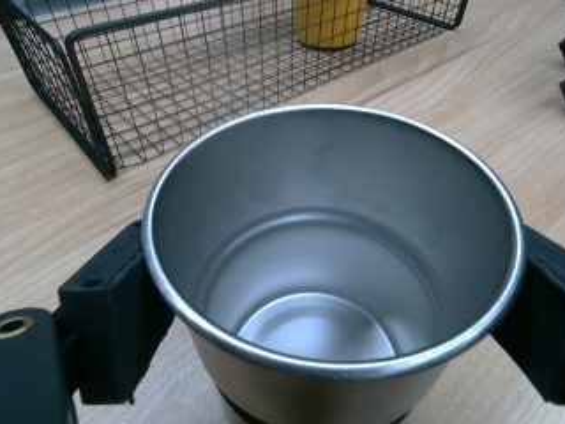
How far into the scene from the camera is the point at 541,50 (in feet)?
1.17

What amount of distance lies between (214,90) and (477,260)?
0.841 feet

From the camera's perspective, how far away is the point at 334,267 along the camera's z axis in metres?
0.14

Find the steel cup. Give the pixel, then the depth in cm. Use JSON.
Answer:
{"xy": [334, 265], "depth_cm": 13.4}

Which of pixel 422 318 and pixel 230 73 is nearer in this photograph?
pixel 422 318

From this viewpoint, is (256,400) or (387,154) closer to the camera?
(256,400)

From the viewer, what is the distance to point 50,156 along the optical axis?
23.9cm

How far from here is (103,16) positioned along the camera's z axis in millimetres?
419

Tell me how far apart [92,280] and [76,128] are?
0.22 metres

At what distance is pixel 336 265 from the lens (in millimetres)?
134

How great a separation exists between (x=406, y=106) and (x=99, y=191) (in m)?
0.21

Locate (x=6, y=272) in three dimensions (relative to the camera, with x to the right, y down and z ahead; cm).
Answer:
(-12.8, 2.8, 17.7)

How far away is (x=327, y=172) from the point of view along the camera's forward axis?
111mm

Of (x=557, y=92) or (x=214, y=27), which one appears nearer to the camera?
(x=557, y=92)

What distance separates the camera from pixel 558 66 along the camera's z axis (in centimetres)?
33.2

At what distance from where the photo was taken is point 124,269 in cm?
6.8

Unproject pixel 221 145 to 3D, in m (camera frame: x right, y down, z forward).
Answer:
(-0.015, -0.016, 0.093)

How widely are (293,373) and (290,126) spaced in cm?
6.5
